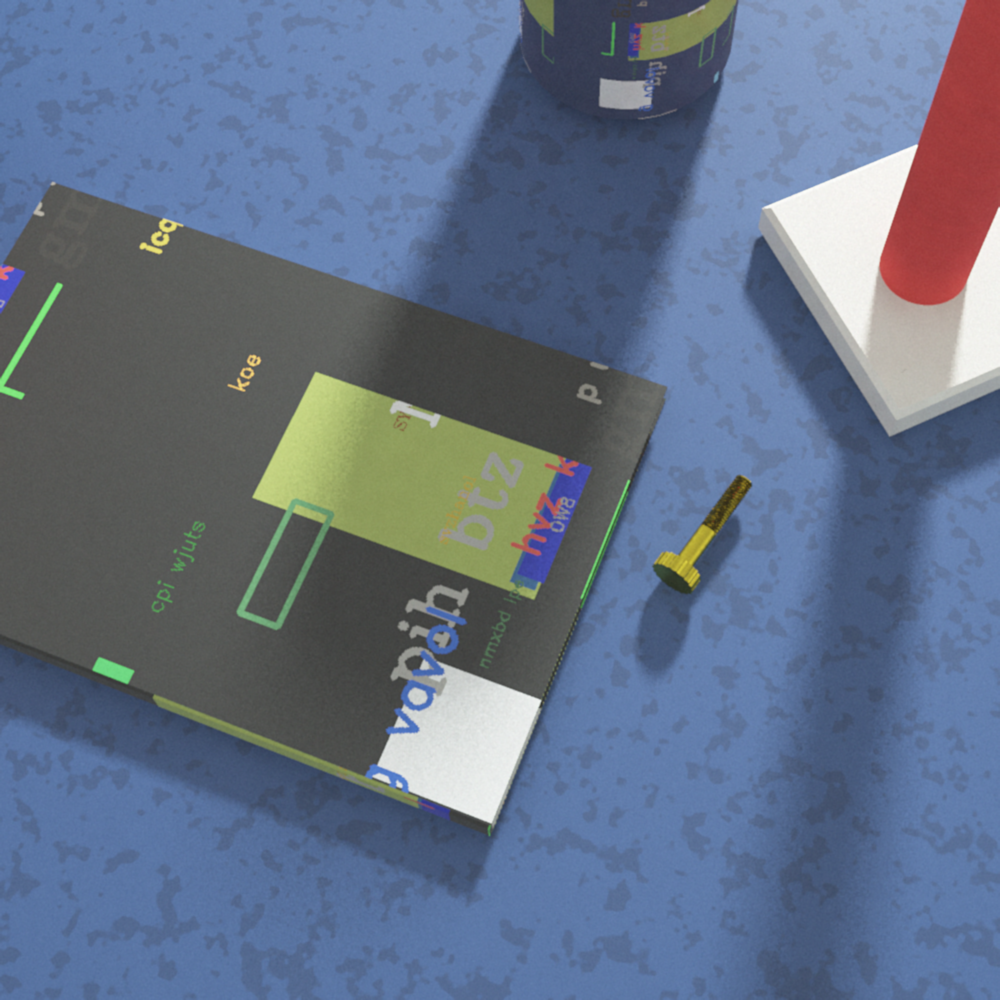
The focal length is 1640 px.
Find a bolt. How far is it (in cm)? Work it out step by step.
Position in the image: (684, 562)
Edges: (667, 585), (746, 477)
Size in the image = √((746 - 667)² + (585 - 477)²) = 134 px
Real size ≈ 4.2 cm
Depth = focal length · real size / size in the image = 1640 · 4.2 / 134 = 51.4 cm
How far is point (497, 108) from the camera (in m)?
0.572
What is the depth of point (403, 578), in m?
0.490
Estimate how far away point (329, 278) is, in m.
0.535
